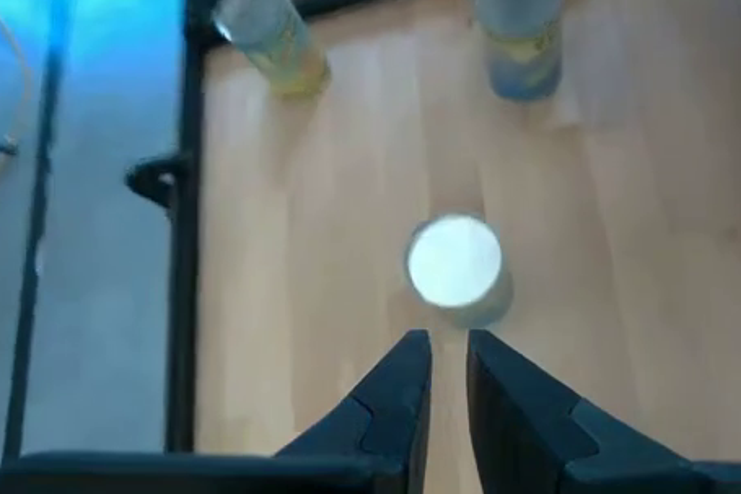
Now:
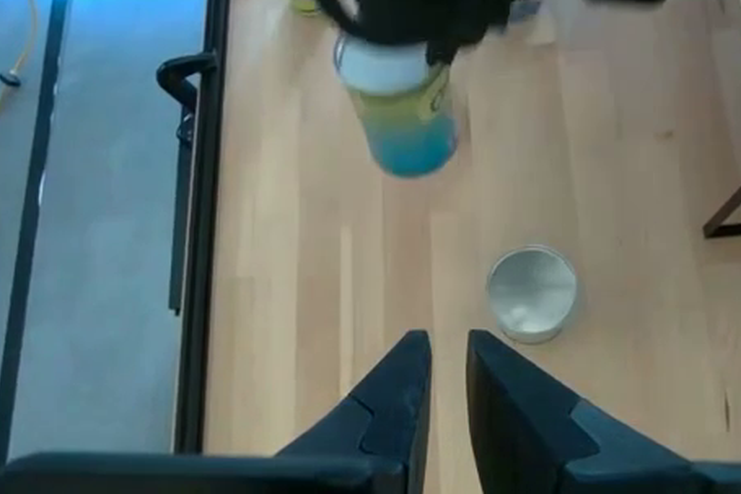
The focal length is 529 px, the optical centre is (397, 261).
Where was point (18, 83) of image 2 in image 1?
[14, 151]
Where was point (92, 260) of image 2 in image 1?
[91, 331]
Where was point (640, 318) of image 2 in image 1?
hidden
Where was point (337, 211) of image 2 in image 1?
[337, 334]
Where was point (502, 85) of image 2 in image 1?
[522, 175]
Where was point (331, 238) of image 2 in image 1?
[331, 368]
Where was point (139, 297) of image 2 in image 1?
[141, 369]
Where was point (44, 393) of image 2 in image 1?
hidden
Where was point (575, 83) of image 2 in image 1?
[610, 171]
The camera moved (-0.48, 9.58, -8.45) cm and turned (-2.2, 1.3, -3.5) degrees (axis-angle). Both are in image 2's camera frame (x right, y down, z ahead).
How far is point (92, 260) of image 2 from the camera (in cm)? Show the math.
In image 1: (91, 331)
Lens distortion: small
Corrected for the turn = (91, 331) rotated by (2.2, -1.3, 3.5) degrees = (73, 292)
Parallax in y = 292 - 260 = 32 px
Pixels from centre = 292 - 261 = 31 px
Depth = (focal length × move down - pixels from centre × move ahead) / parallax = (529 × 9.58 - 31 × (-8.45)) / 32 = (5067.82 - (-261.95)) / 32 = 5329.77 / 32 = 166.6 cm
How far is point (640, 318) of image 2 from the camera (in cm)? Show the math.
In image 1: hidden, so can't triangulate
Depth by eye ≈ 46.0 cm
